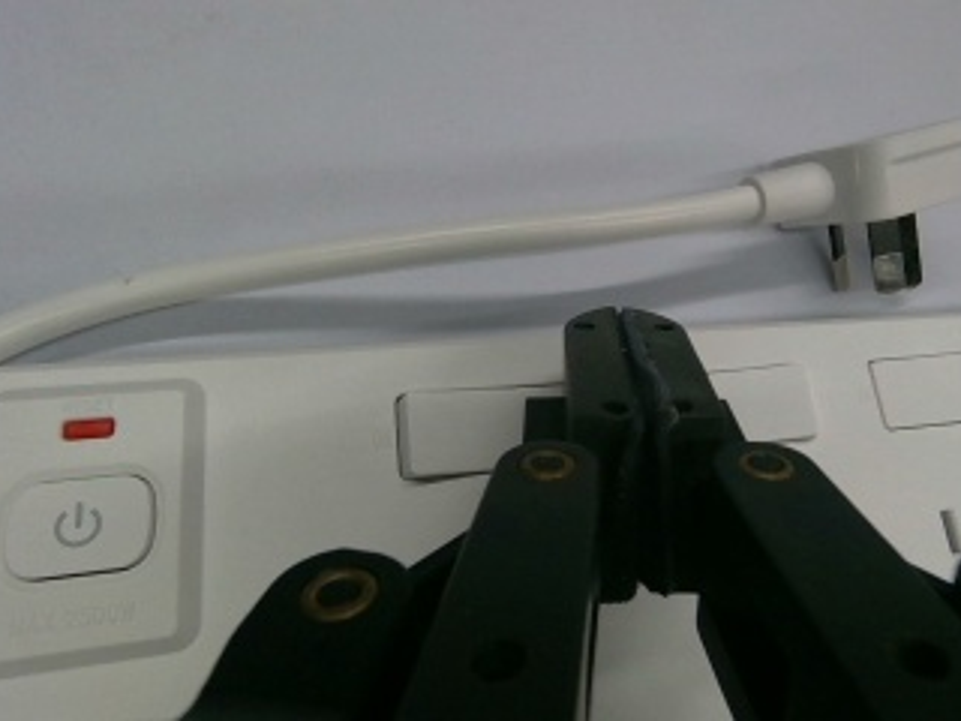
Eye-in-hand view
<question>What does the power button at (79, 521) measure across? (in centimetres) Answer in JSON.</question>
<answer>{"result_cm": 1.2}</answer>
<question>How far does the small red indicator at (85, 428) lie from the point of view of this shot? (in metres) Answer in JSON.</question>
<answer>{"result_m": 0.094}</answer>
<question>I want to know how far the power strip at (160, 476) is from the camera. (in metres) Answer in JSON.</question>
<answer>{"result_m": 0.094}</answer>
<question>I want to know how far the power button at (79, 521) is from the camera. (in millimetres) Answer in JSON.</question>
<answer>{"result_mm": 90}</answer>
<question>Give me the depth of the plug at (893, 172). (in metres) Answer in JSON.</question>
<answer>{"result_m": 0.127}</answer>
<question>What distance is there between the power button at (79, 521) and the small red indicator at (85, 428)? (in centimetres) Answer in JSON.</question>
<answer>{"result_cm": 1.3}</answer>
